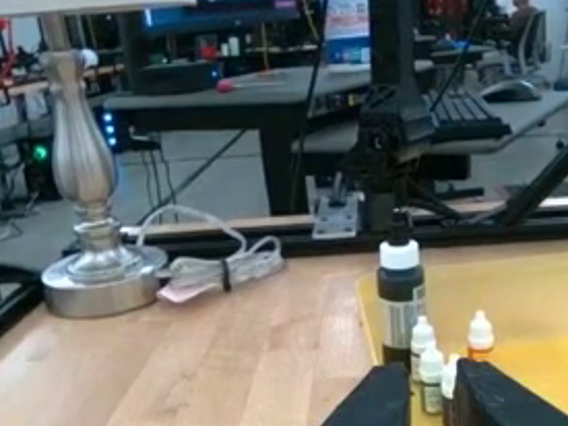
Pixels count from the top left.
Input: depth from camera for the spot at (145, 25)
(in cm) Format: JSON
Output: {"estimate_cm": 135.2}
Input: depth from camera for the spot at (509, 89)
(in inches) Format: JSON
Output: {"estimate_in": 51.7}
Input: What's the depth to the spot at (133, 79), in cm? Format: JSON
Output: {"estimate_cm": 134.3}
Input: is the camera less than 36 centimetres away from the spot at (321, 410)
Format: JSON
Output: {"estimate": false}
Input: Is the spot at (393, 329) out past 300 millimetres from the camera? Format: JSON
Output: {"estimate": true}
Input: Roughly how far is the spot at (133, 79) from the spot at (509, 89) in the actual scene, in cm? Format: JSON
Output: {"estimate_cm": 73.5}
